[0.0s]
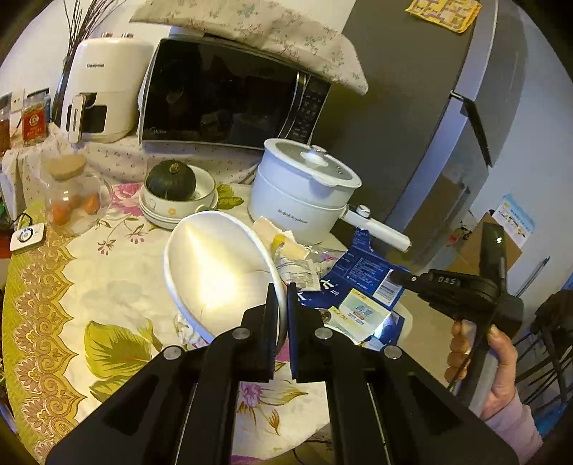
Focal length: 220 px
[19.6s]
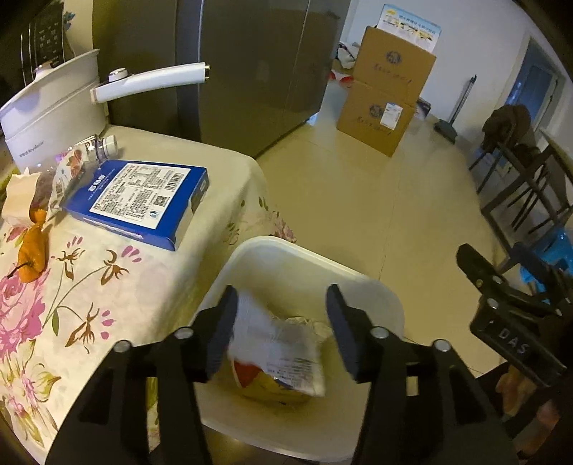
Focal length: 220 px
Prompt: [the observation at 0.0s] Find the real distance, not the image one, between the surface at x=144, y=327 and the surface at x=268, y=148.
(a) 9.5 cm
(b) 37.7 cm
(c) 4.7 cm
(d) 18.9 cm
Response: b

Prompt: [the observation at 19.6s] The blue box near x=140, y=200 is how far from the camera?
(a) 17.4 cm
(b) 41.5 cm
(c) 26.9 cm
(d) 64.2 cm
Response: a

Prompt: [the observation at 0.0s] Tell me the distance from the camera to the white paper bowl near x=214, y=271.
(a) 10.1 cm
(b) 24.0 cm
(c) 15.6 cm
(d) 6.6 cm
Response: c

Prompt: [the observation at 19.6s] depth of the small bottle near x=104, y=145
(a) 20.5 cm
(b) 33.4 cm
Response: a

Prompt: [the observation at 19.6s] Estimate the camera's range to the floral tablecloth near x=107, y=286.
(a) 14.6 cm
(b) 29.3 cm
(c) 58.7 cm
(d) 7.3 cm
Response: a

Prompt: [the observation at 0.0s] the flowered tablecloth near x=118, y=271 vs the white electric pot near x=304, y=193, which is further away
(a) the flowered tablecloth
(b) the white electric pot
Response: b

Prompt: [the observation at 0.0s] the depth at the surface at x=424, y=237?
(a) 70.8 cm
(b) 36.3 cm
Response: a

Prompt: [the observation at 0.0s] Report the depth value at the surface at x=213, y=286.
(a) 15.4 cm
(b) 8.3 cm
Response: a

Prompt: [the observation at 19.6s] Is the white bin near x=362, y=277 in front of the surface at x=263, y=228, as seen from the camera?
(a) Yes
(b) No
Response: a

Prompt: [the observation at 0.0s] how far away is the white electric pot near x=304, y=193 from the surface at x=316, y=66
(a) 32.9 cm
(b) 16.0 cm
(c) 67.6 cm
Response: a

